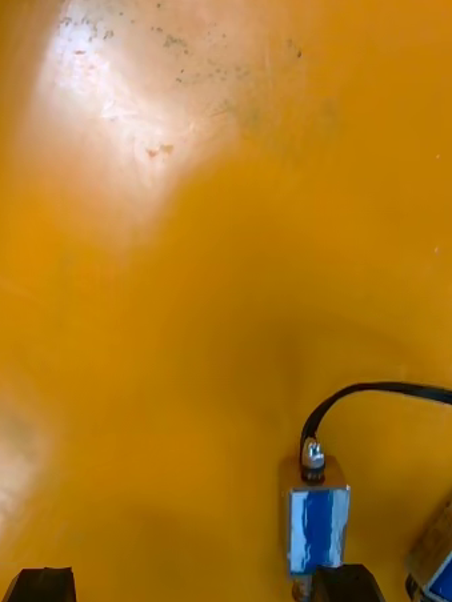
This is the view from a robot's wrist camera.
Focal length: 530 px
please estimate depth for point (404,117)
About 129 millimeters.

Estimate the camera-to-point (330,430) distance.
About 143 millimeters.

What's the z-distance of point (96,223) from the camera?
About 128 millimeters.

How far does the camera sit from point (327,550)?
About 132 millimeters.

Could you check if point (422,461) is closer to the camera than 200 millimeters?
Yes.

